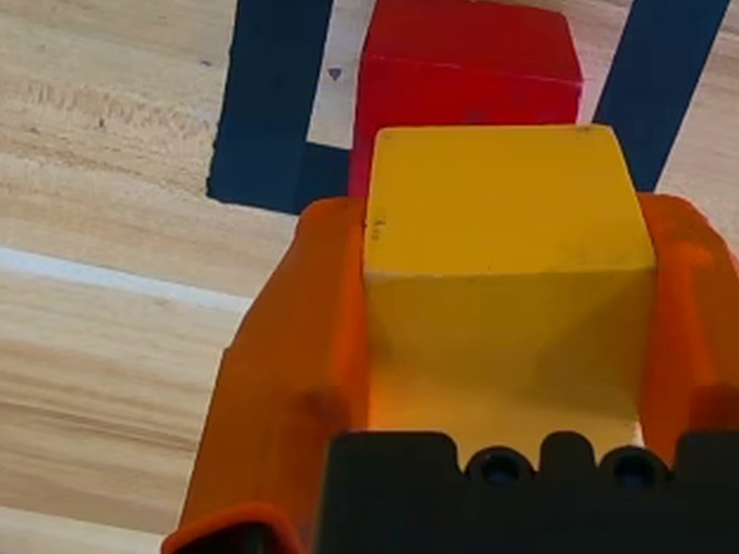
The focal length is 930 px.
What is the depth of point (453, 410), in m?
0.137
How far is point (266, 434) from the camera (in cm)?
9.6
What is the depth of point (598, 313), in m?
0.128
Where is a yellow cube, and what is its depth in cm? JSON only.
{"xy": [491, 211], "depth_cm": 13.4}
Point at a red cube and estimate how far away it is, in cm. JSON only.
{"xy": [467, 72], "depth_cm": 16.2}
